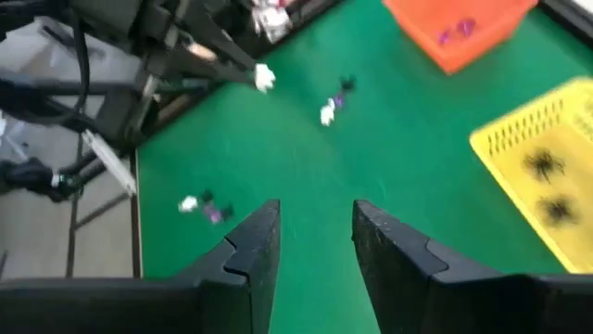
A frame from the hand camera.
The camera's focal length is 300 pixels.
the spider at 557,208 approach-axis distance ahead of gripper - 16.5 centimetres
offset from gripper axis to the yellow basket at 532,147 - right 24.5 centimetres, down 3.9 centimetres
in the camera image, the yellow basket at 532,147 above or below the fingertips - above
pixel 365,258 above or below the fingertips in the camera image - below
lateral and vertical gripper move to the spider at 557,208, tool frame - right 24.8 centimetres, down 8.7 centimetres
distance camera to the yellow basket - 32.2 centimetres
